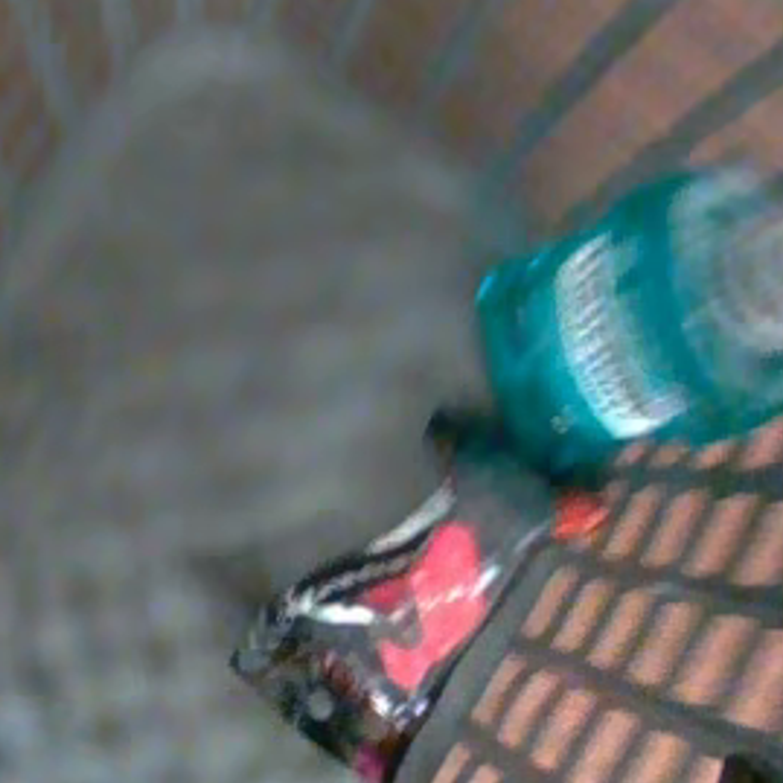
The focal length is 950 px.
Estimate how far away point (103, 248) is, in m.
0.341
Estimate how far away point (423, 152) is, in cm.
35.2
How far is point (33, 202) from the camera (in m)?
0.327
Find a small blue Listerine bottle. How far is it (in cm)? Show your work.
Pixel: (662, 318)
Endpoints: (665, 179), (748, 430)
Apparent size = sqrt((748 - 665)**2 + (430 - 179)**2) = 264 px
Actual size ~ 6.7 cm
Distance = focal length * actual size / apparent size = 950 * 6.7 / 264 = 24.1 cm
